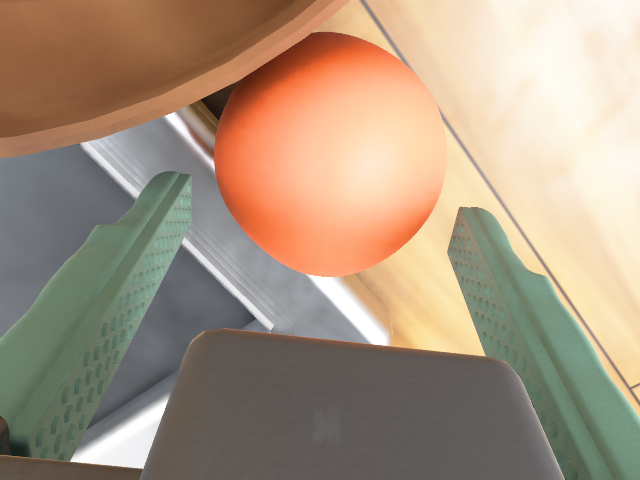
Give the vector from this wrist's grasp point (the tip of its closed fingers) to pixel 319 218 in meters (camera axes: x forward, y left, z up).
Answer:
(-0.029, 0.001, -0.002)

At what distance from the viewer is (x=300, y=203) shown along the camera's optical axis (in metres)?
0.139

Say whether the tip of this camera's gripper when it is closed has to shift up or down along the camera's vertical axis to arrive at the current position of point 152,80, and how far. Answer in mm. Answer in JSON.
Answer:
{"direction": "up", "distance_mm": 39}

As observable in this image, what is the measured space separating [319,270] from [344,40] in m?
0.064

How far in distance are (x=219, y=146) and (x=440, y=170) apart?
2.50 inches

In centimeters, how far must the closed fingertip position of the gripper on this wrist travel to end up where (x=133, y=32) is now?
8.2

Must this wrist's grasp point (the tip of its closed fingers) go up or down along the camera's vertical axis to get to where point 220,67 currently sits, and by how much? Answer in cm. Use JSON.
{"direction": "up", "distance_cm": 3.4}

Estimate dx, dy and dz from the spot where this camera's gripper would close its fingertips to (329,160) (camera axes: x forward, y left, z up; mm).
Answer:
(-35, -1, 12)

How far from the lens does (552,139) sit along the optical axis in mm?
231

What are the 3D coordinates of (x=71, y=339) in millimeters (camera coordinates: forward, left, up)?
(94, 43, -17)

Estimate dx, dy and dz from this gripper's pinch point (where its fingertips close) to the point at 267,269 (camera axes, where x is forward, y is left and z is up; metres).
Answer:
(0.064, 0.024, -0.021)

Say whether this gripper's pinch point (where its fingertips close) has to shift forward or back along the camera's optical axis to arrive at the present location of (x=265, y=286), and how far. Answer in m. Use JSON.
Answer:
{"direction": "forward", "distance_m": 0.068}

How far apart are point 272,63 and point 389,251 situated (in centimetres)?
6.2

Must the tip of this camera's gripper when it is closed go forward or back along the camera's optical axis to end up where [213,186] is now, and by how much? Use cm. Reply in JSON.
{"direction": "forward", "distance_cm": 4.6}

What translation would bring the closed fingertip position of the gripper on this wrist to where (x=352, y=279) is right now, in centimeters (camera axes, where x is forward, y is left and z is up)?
(8.2, -1.4, -2.6)

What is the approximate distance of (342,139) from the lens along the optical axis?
5.23 inches

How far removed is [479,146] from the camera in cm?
23.4

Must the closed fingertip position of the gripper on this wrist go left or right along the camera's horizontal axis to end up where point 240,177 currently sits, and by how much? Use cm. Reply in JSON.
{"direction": "left", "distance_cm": 2.3}

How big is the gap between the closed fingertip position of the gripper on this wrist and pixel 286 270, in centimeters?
6.9

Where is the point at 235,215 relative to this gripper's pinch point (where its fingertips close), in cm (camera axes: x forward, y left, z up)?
(-0.9, 2.6, -0.1)
